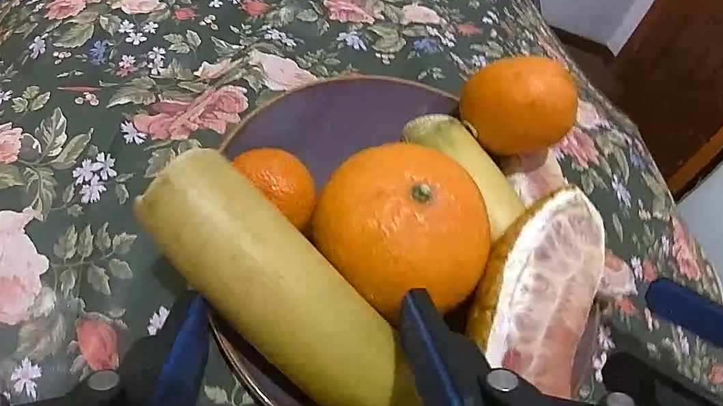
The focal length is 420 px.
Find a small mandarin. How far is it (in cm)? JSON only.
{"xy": [279, 183], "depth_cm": 14.4}
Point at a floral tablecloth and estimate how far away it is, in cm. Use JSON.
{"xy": [32, 162], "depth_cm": 16.3}
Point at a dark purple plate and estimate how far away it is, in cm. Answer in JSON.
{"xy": [340, 119], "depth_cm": 20.8}
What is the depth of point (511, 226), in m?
0.141
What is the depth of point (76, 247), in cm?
14.5
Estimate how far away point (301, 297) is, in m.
0.112
